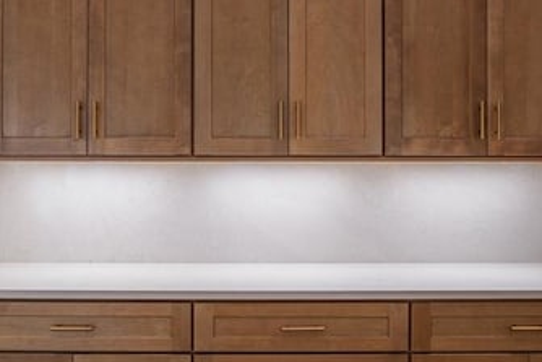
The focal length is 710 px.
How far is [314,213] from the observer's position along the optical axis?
3067 mm

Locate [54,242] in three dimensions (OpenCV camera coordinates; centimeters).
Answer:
(-92, 26, 298)

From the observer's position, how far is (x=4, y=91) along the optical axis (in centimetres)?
257

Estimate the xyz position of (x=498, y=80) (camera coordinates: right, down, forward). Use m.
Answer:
(0.84, -0.38, 2.73)

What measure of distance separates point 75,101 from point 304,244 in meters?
1.14

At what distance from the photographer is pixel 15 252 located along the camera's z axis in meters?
2.96

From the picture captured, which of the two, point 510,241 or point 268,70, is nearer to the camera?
point 268,70

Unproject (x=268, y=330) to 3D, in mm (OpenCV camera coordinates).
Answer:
(-11, 505, 2447)

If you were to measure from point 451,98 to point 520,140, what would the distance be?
0.98 ft

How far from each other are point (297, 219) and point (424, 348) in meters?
0.80

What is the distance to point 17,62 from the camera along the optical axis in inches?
101

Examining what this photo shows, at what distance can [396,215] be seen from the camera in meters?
3.10

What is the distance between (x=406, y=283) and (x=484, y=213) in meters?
0.71

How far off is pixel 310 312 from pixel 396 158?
687mm

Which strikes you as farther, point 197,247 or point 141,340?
point 197,247

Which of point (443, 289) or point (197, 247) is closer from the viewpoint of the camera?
point (443, 289)

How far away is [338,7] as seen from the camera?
2669 millimetres

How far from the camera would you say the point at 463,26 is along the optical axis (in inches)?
107

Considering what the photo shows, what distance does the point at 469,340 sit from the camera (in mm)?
2499

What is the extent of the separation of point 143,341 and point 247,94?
961 mm

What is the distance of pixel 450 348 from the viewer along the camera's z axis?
2.49 meters
